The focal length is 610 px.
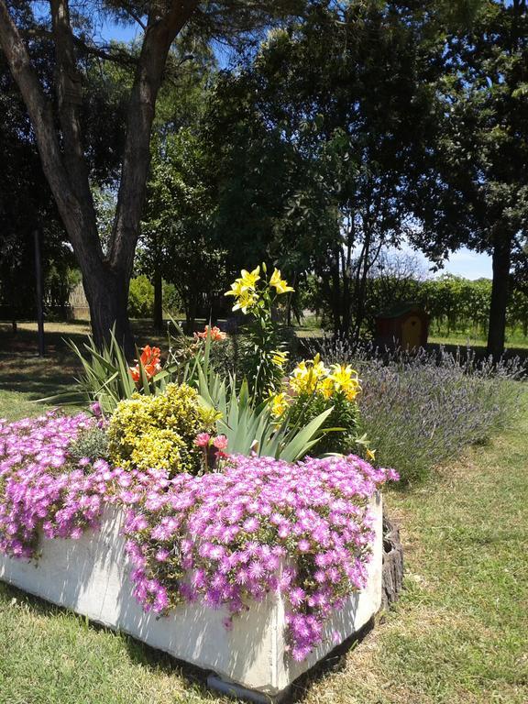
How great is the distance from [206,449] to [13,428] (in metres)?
1.40

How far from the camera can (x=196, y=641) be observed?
2432 mm

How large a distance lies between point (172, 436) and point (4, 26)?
8412 millimetres

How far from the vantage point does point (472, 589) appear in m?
3.26

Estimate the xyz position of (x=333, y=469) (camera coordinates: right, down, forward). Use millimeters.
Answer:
(333, 567, 2920)

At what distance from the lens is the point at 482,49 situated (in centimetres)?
1224

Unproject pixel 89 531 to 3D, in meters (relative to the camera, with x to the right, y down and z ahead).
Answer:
(-0.79, 0.81, 2.76)

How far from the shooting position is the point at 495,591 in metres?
3.24

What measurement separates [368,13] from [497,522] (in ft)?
29.5

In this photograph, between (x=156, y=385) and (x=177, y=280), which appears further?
(x=177, y=280)

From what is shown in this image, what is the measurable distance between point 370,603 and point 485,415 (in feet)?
11.4

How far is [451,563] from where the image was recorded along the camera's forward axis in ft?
11.7

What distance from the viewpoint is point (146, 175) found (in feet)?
32.6

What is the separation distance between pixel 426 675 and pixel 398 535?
1.01 meters

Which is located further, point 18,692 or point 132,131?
point 132,131

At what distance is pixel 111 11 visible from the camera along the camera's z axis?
34.5ft

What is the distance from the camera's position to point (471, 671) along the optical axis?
2.56m

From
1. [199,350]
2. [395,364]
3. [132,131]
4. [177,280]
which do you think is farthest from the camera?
[177,280]

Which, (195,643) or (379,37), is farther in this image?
(379,37)

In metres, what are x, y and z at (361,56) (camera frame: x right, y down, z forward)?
(1.85, -5.59, 11.48)

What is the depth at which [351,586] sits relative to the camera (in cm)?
250

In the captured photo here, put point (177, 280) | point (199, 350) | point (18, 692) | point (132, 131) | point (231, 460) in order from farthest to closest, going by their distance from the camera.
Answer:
point (177, 280) > point (132, 131) > point (199, 350) > point (231, 460) > point (18, 692)

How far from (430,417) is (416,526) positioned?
1276 millimetres
